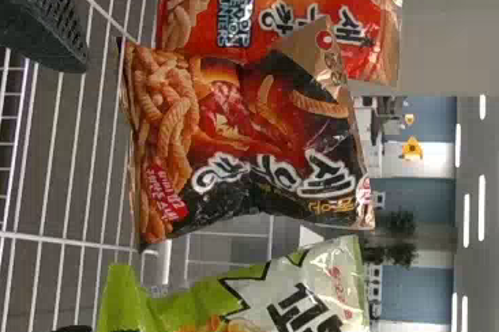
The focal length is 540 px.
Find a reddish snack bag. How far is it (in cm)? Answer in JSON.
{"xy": [233, 139], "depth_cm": 41.1}
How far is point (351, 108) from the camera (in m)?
0.406
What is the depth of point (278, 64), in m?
0.412
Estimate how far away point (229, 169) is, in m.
0.406
